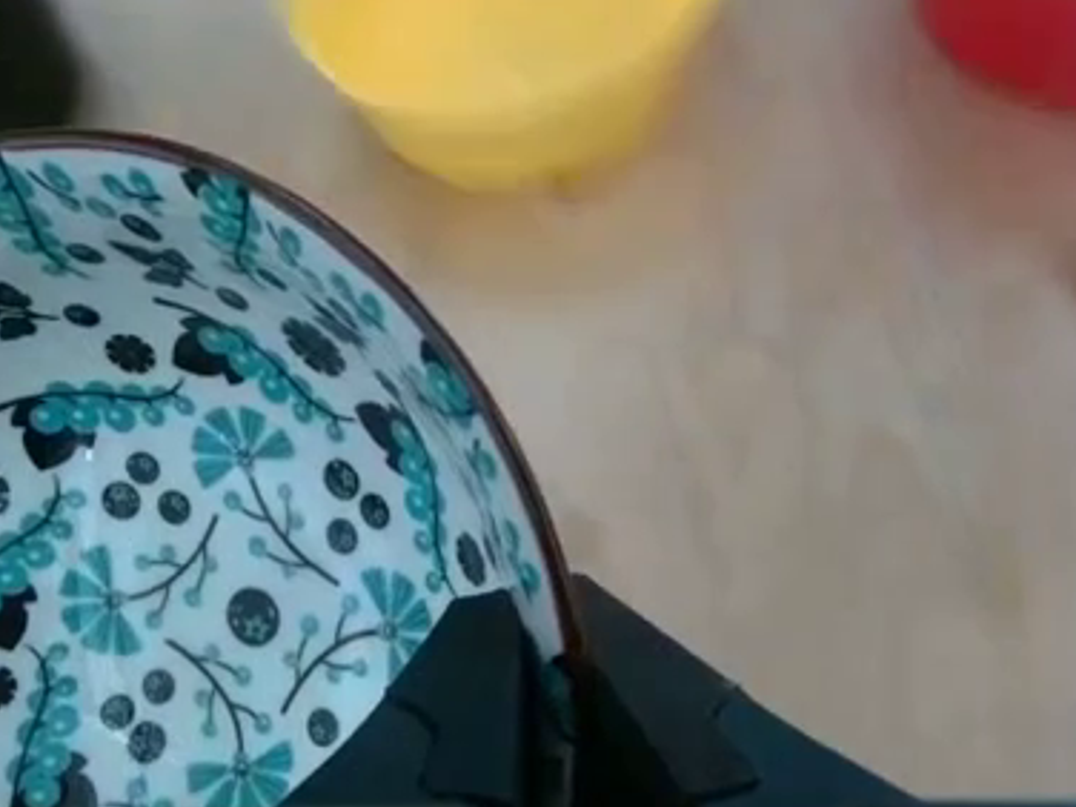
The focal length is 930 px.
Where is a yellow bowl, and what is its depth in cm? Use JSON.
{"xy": [499, 35], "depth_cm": 28.5}
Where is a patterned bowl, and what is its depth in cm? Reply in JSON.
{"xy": [104, 485], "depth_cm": 14.7}
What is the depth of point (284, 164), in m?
0.291
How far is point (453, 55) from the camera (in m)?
0.283
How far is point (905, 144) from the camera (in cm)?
24.7
